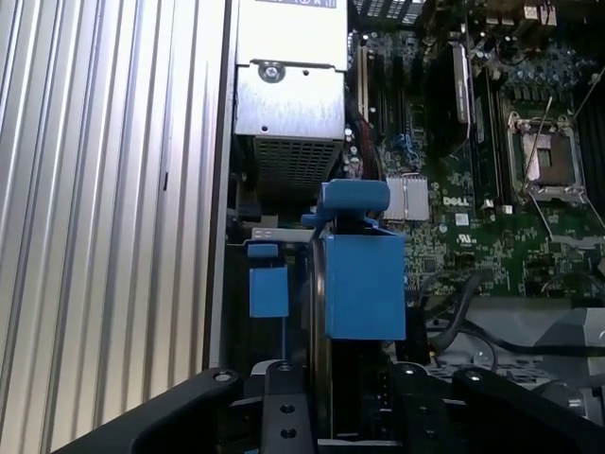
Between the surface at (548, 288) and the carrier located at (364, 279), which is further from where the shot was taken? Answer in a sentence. Between the carrier located at (364, 279) and the surface at (548, 288), the one lying at greater depth is the surface at (548, 288).
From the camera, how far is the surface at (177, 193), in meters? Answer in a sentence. The distance between the lens and the surface at (177, 193) is 0.360 meters.
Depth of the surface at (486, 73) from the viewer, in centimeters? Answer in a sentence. From the viewpoint of this photo, the surface at (486, 73) is 38.5 centimeters away.
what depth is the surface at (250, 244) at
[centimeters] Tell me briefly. The surface at (250, 244) is at a depth of 20.5 centimeters.
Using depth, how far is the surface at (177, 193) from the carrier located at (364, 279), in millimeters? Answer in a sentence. The 3D distance between the surface at (177, 193) and the carrier located at (364, 279) comes to 290 millimeters.
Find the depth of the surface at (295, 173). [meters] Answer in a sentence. In camera coordinates, the surface at (295, 173) has a depth of 0.264 meters.
